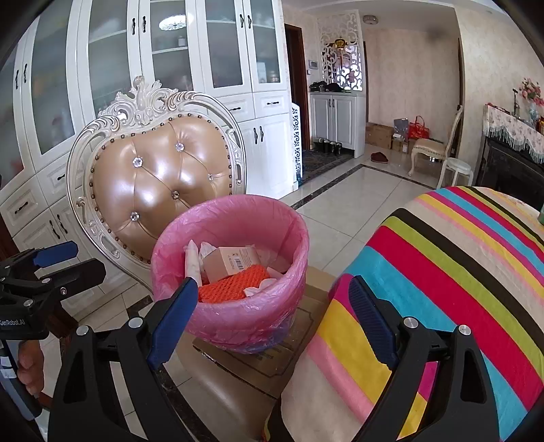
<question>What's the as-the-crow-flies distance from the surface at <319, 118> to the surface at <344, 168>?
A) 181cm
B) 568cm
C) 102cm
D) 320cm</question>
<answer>C</answer>
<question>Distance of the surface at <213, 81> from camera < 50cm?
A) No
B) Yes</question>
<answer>A</answer>
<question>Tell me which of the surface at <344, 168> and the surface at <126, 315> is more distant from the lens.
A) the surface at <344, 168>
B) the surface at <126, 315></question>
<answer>A</answer>
